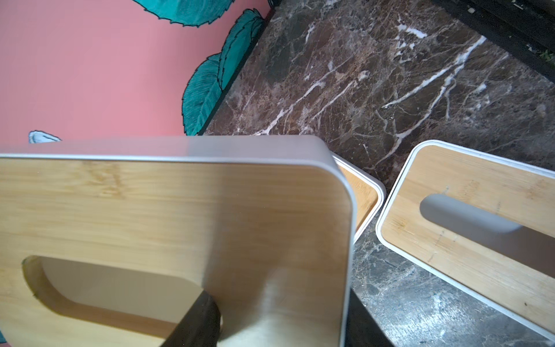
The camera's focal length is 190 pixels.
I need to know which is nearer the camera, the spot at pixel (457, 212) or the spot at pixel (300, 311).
The spot at pixel (300, 311)
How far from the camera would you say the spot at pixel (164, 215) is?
7.2 cm
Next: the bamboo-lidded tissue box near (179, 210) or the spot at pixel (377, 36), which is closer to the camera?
The bamboo-lidded tissue box near (179, 210)
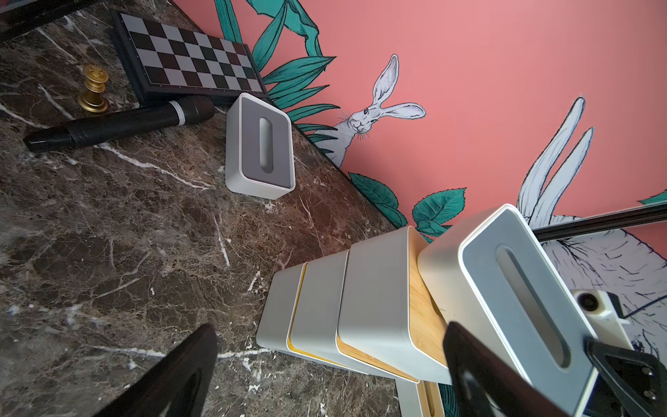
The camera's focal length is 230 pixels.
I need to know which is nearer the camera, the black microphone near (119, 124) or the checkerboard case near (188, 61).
The black microphone
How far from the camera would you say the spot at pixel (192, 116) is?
39.6 cm
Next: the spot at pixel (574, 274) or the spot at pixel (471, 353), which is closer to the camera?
The spot at pixel (471, 353)
